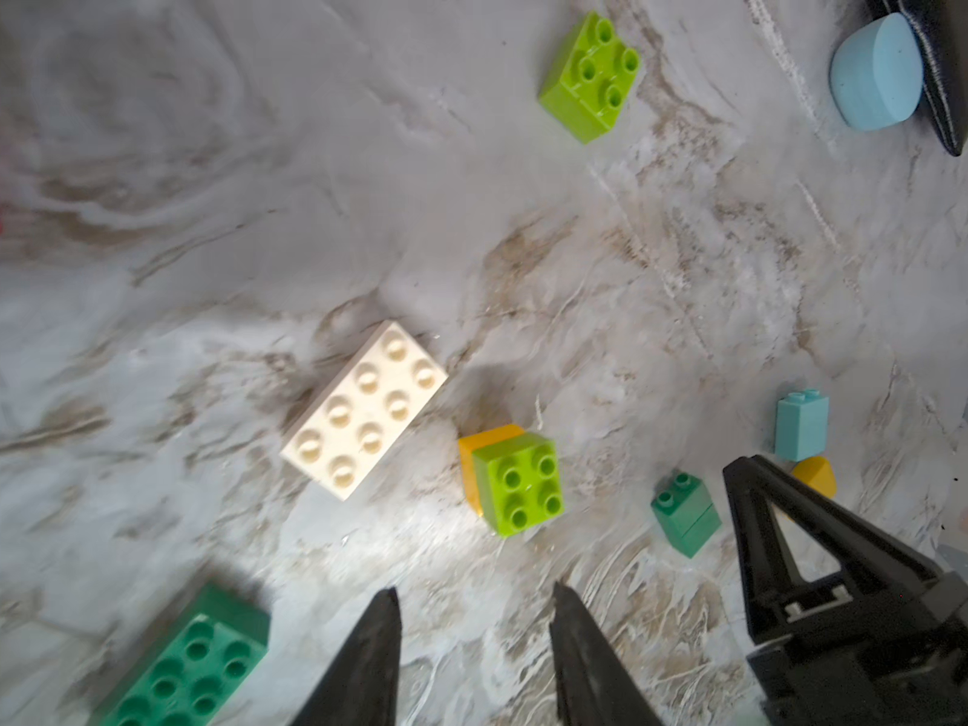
### Is the lime brick at [588, 84]'s width under 20mm?
no

### Does the light-blue brick at [801, 412] stretch wider than 20mm?
yes

### How far are the lime brick at [588, 84] and the yellow brick at [511, 429] from each other?
Roughly 143mm.

### the depth at the light-blue brick at [801, 412]?
Maybe 277mm.

